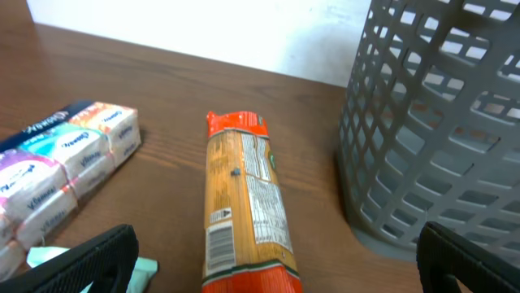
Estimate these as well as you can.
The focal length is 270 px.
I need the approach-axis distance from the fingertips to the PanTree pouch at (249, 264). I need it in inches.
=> Around 3.0 inches to go.
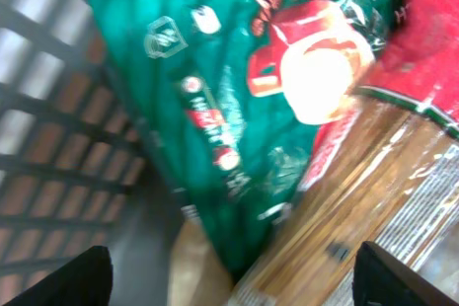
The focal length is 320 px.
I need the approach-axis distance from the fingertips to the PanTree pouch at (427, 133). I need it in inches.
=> Around 2.8 inches to go.
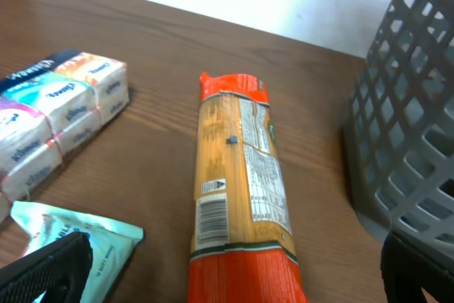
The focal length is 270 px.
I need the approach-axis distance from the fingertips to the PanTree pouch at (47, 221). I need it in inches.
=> Around 2.4 inches to go.
